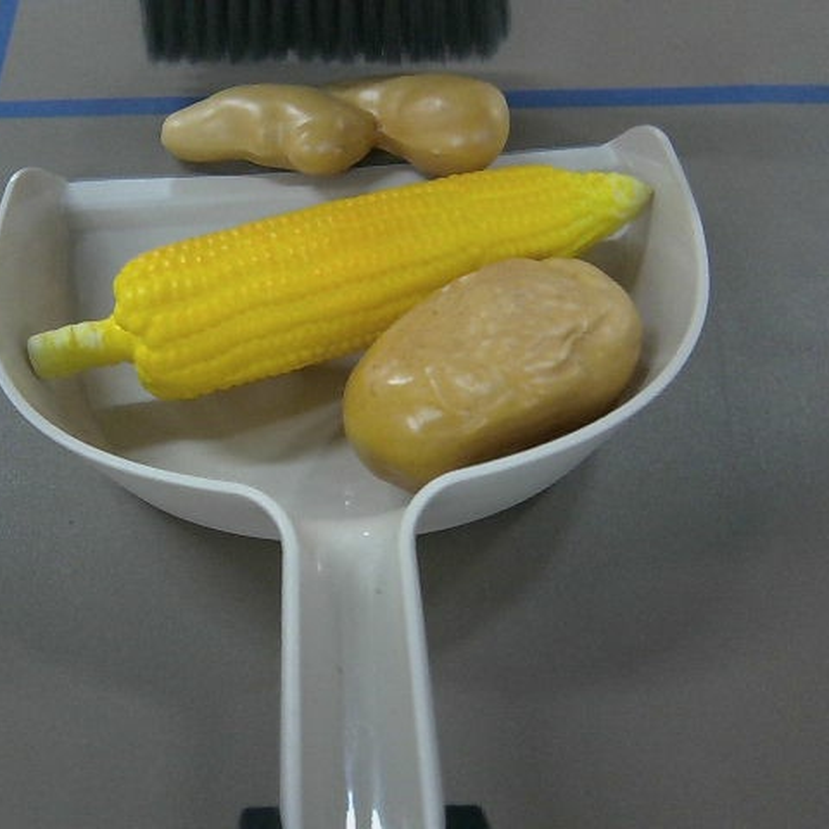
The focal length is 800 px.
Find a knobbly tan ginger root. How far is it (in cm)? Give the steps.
Location: (272, 125)
Edges: (171, 115), (376, 137)
Apparent size = sqrt((376 - 171)^2 + (137 - 115)^2) = 206 px
Actual size ≈ 8.2 cm
Distance = focal length * actual size / apparent size = 800 * 8.2 / 206 = 31.8 cm
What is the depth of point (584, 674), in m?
0.23
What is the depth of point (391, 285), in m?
0.25
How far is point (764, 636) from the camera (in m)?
0.24
